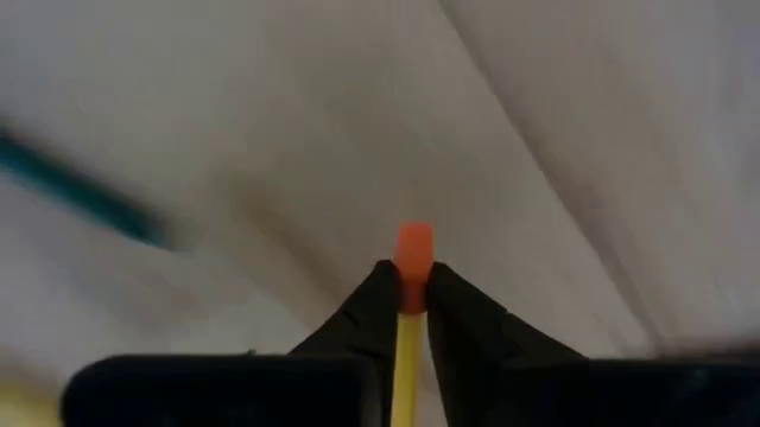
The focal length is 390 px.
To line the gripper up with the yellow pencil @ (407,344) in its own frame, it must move 10mm down.
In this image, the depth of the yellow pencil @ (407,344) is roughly 101mm.
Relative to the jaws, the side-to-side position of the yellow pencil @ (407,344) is 3mm to the left.
